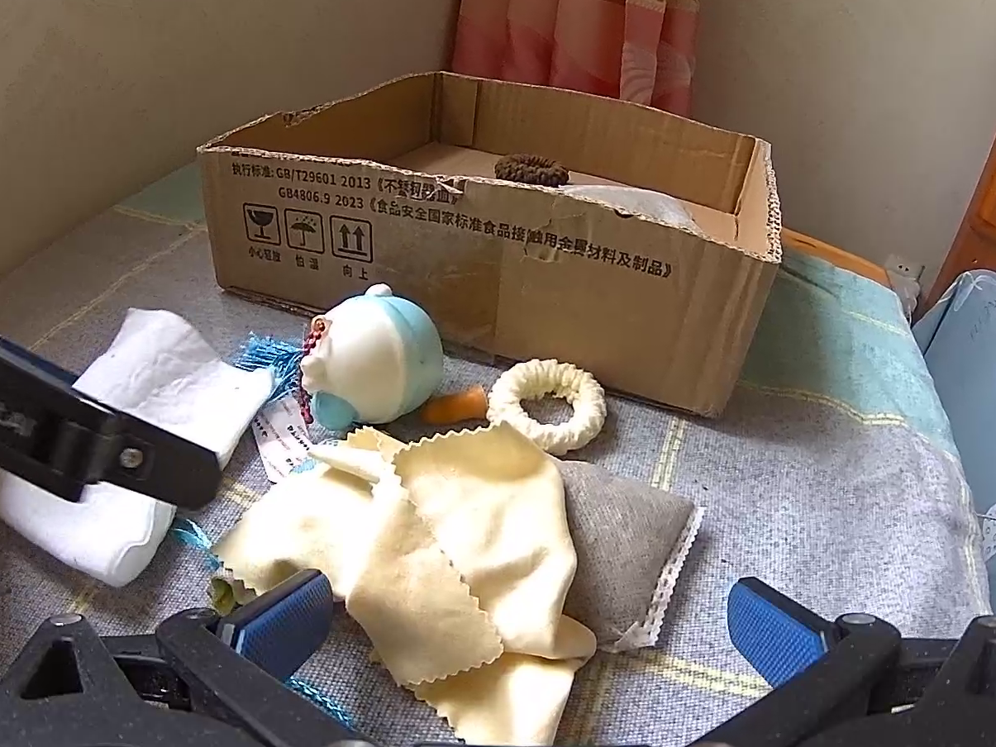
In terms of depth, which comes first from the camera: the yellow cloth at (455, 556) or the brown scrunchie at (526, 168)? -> yellow cloth
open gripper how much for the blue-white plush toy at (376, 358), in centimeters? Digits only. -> 4.8
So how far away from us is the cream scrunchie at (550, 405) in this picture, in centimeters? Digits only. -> 24.1
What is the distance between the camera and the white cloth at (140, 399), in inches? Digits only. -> 7.7
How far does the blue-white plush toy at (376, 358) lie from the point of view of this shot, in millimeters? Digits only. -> 191
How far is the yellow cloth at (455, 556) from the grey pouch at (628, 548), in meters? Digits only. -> 0.058
